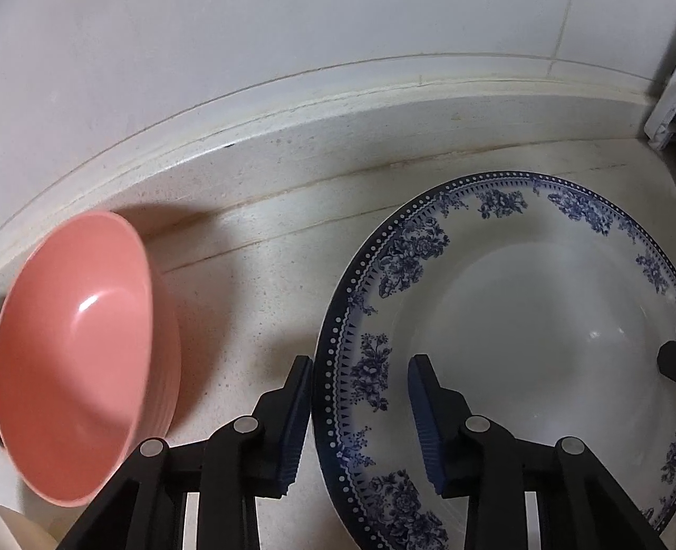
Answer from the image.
What's the range from the camera to the point at (597, 147)?
~18 centimetres
Between the point at (501, 172) and the point at (361, 183), what's closest to the camera?
the point at (501, 172)
Please report the distance between the lens and the point at (509, 300).
~13 centimetres
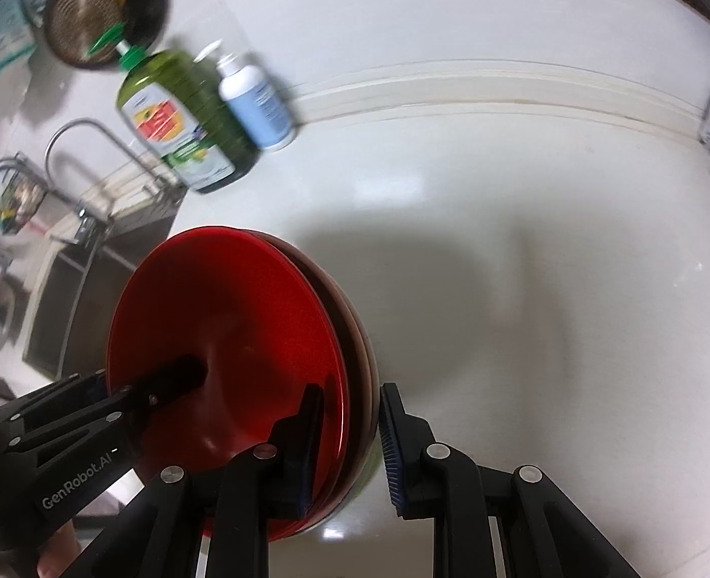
What's the range from the camera to the point at (217, 156)?
~36 centimetres
Between the point at (417, 121) and the point at (174, 227), what's closest to the camera?
the point at (417, 121)
Please report the distance between the lens and the point at (301, 68).
~34 centimetres
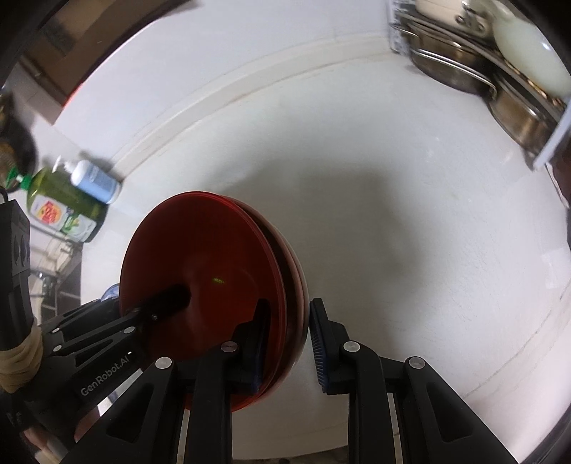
What's the range from the camera to the point at (338, 90)?
~30 centimetres
Between the point at (131, 359) and the point at (159, 278), what's closest to the camera?
the point at (131, 359)
Please report the distance between the lens and the point at (445, 271).
~18 centimetres
